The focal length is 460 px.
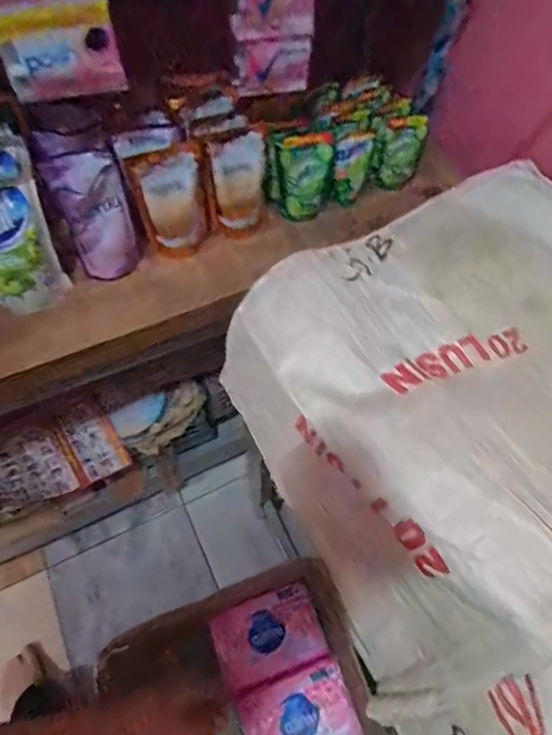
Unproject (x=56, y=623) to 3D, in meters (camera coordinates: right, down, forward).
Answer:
(-0.631, 0.739, 1.335)

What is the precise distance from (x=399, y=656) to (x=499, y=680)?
0.404 feet

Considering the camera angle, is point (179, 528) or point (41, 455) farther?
point (179, 528)

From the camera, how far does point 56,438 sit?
3.574 feet

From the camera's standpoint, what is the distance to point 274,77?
2.147ft

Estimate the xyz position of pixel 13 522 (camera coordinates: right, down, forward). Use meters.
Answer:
(-0.662, 0.391, 1.169)

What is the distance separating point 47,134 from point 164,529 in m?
1.073

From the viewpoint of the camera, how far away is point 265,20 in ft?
1.999

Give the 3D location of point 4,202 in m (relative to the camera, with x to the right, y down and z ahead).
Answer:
(-0.369, -0.225, 0.631)

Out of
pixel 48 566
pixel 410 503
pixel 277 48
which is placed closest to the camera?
pixel 410 503

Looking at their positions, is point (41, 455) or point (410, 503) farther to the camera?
point (41, 455)

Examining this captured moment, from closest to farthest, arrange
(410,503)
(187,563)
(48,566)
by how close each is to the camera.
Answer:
(410,503) → (48,566) → (187,563)

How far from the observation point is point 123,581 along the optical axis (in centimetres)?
133.6

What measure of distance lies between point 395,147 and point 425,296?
15.68 inches

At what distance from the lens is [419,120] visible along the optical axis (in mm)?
834

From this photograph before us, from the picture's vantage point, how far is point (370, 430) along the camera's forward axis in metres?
0.513

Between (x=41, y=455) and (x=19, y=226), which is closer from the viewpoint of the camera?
(x=19, y=226)

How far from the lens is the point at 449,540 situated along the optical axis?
1.436 ft

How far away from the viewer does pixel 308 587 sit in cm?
73.0

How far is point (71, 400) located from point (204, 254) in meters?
0.527

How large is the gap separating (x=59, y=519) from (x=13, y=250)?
32.35 inches

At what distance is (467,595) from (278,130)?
76.6 centimetres

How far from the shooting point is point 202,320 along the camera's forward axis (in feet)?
2.586
